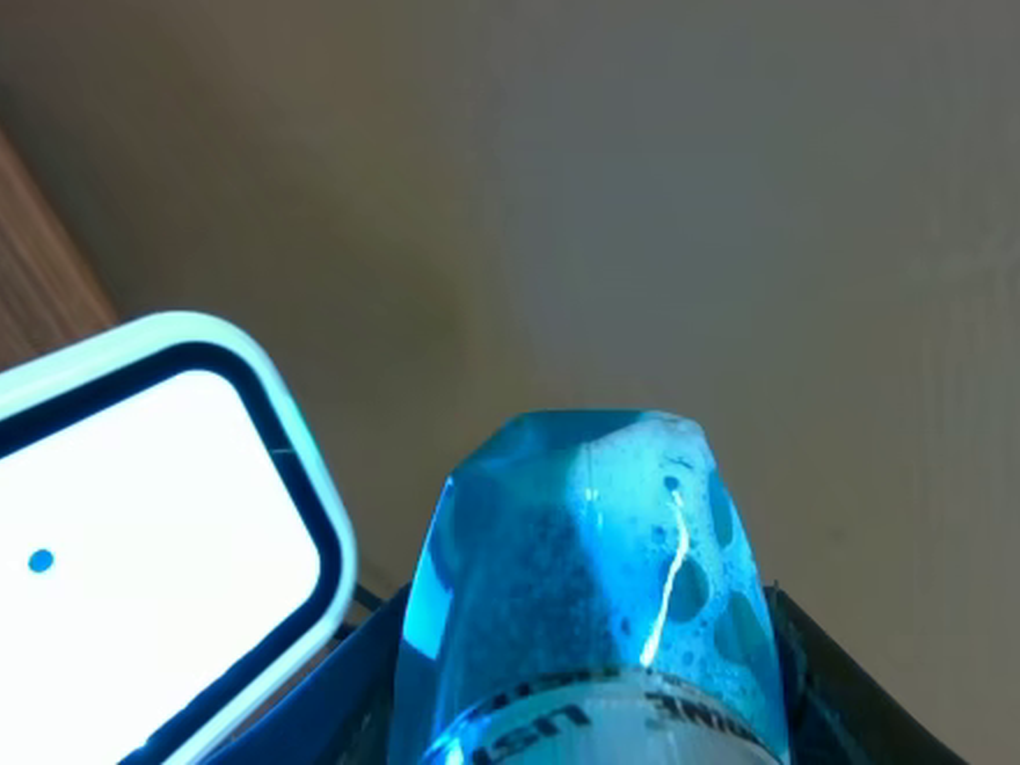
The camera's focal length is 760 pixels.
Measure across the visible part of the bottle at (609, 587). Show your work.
Actual size ~ 4.1 cm
Edges: (413, 587), (759, 587)
Size in pixels = 759 - 413 = 346 px
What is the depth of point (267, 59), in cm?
21.5
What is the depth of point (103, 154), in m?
0.23
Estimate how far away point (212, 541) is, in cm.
16.7
